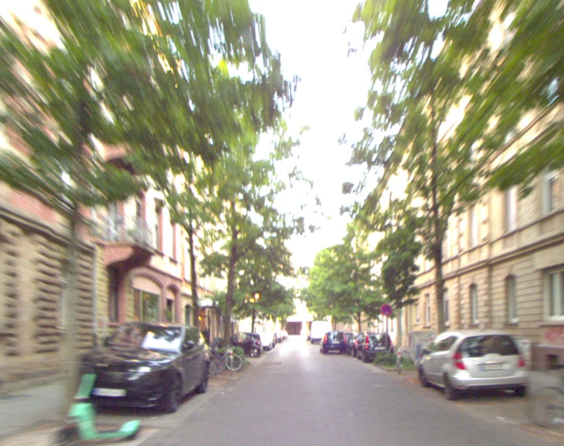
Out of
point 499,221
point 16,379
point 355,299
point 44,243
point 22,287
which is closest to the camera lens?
point 16,379

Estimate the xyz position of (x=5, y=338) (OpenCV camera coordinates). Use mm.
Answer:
(-6217, 2622, 10192)

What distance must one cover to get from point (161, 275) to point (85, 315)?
866 centimetres

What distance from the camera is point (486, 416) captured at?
328 inches

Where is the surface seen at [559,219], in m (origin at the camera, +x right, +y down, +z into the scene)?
(8.63, -0.07, 14.18)

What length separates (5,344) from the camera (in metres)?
10.3

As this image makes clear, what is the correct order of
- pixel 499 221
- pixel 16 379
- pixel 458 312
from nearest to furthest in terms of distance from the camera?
pixel 16 379, pixel 499 221, pixel 458 312

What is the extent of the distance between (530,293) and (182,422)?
12951 millimetres

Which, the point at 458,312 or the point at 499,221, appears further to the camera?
the point at 458,312

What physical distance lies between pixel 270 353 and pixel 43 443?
2651 cm

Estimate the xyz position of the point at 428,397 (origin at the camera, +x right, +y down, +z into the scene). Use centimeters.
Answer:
(384, 449, 1103)

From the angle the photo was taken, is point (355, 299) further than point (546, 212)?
Yes

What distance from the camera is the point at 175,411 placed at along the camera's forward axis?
8555mm

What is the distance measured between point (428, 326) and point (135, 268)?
18541mm

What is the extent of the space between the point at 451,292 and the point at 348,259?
375 inches

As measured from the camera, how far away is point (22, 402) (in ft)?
31.6

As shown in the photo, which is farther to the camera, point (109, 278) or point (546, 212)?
point (109, 278)

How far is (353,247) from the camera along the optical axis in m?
32.7

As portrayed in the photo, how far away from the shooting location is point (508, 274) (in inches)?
683

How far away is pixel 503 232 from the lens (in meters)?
18.1

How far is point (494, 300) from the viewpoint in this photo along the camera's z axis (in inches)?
722

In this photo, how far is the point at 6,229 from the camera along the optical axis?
1101 cm

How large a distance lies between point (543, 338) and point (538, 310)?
1.01 meters
